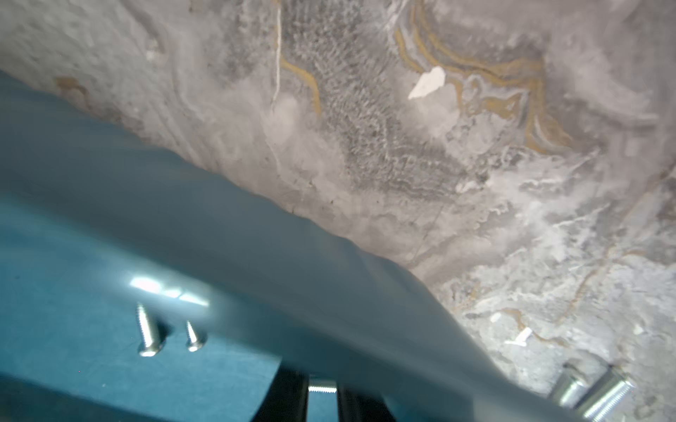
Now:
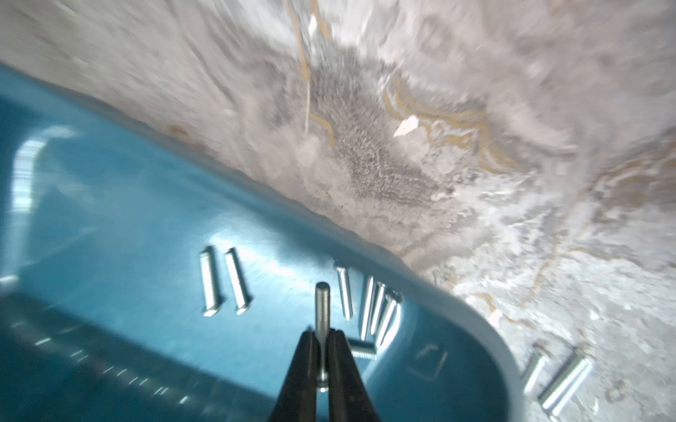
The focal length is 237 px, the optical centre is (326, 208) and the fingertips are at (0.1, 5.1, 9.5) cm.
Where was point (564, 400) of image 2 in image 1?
out of view
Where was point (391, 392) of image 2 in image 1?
out of view
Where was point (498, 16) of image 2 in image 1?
out of view
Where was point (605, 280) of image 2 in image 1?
[659, 288]
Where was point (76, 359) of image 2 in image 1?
out of view
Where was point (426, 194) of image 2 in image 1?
[450, 184]
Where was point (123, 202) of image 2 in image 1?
out of view
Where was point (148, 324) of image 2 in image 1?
[65, 365]
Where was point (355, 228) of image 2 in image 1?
[350, 232]
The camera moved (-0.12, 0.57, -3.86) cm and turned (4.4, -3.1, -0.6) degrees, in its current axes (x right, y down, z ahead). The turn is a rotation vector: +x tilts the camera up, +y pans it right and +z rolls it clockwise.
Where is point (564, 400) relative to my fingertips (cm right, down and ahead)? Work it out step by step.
In image 1: out of view, so can't triangulate
Depth by eye ≈ 15.3 cm
Right of the camera ≈ 15.5 cm
Down from the camera ≈ 11.5 cm
Offset = (right, down, depth) - fingertips = (15.5, 11.5, 15.3) - (0.1, 5.1, 9.5) = (15.4, 6.4, 5.8) cm
Between the fingers? no
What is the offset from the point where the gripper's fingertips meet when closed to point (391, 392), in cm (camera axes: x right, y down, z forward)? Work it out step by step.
In image 1: out of view, so can't triangulate
Depth by eye ≈ 13.5 cm
Right of the camera ≈ 3.8 cm
Down from the camera ≈ 9.8 cm
Offset = (right, down, depth) - fingertips = (3.8, 9.8, 13.5) - (0.1, 5.1, 9.5) = (3.7, 4.7, 4.0) cm
Between the fingers? no
